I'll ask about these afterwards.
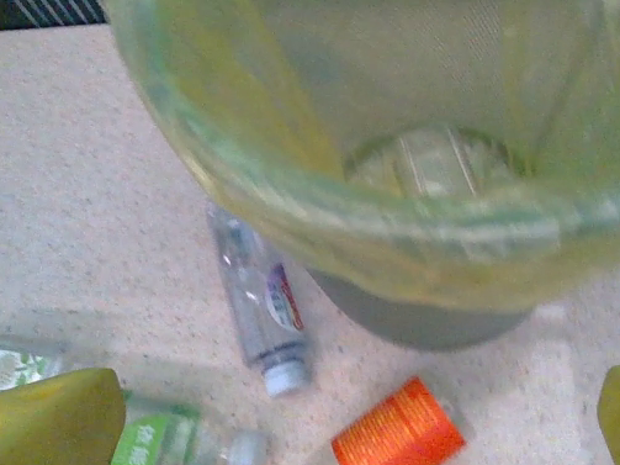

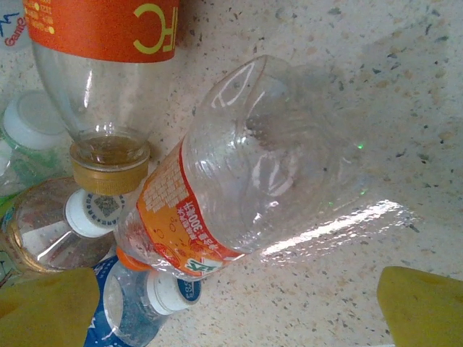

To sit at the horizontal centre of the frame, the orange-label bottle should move right.
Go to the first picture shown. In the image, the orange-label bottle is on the right.
